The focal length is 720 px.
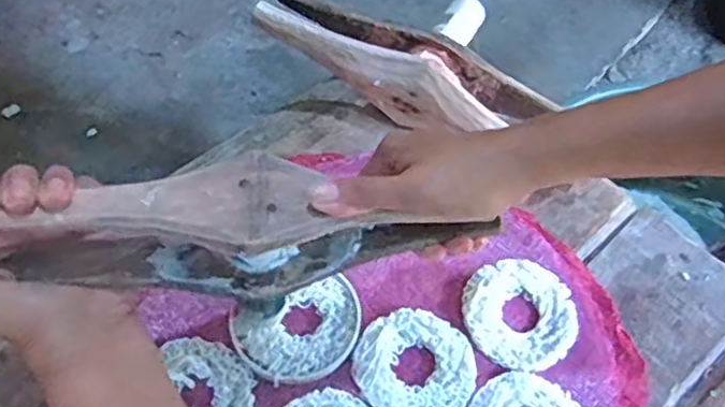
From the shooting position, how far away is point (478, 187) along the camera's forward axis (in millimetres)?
383

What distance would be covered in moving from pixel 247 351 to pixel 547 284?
8.66 inches

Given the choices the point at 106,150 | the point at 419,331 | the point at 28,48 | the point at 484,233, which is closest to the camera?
the point at 484,233

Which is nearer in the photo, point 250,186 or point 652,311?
point 250,186

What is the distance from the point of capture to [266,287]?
16.31 inches

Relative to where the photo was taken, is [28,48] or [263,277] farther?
[28,48]

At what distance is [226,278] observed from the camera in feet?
1.367

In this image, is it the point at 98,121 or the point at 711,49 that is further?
the point at 711,49

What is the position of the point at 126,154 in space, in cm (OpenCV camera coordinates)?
(-32.5, -7.0, 101.6)

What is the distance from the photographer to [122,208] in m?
0.388

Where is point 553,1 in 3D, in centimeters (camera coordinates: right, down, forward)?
(33.5, -35.4, 122.1)

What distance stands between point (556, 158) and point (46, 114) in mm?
877

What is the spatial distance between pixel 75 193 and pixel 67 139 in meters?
0.695

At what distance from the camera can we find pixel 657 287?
1.794ft

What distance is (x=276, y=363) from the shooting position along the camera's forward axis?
48.6 centimetres

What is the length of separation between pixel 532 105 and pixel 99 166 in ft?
2.140

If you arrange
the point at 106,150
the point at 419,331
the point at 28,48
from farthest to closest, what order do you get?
the point at 28,48
the point at 106,150
the point at 419,331

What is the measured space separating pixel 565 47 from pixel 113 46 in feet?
2.393

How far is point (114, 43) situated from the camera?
1.147 meters

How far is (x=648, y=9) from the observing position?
1222 millimetres

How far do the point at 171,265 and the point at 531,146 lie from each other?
0.213 m

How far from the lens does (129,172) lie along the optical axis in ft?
3.300

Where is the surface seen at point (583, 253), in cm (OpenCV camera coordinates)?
(17.5, 3.9, 55.9)
